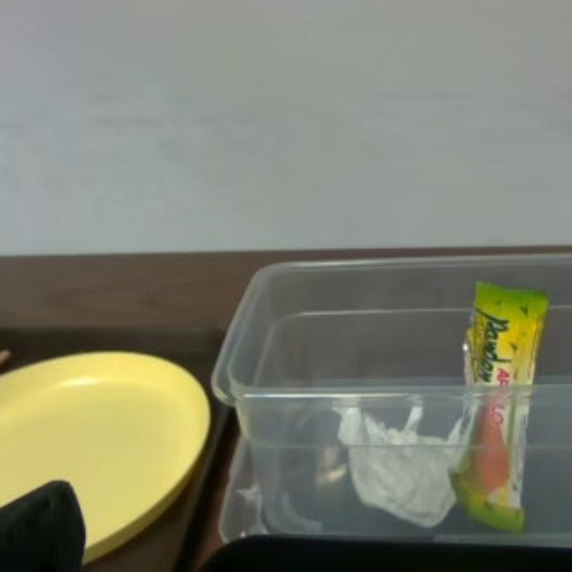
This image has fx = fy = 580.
> Should the hand be moved left or right to match up with the snack wrapper at pixel 510,311?
right
> how much further does the gripper need to advance to be level with the yellow plate at pixel 93,419
(in inches)
9.7
> Tell me the along-axis distance from the gripper's tips to the snack wrapper at pixel 510,311. (in inches)
9.2
